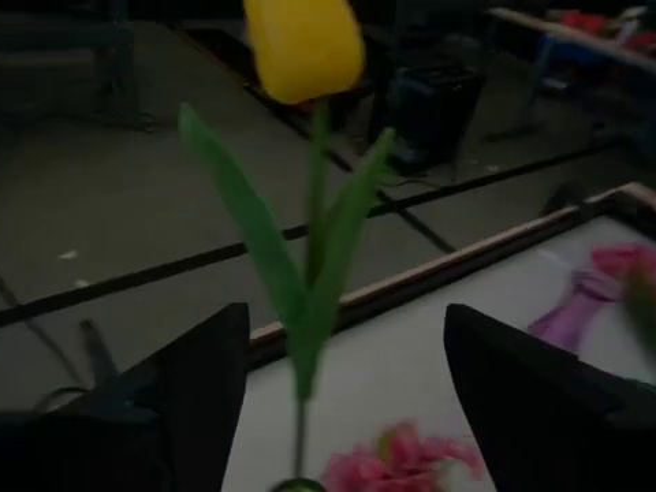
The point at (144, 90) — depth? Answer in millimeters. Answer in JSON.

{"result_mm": 2888}

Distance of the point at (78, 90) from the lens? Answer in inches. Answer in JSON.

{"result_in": 108.2}

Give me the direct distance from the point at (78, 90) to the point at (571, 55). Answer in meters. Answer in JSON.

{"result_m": 3.723}

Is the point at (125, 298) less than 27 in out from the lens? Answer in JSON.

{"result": false}

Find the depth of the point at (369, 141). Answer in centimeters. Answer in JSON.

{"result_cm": 278.1}

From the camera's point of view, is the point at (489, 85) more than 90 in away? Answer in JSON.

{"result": true}

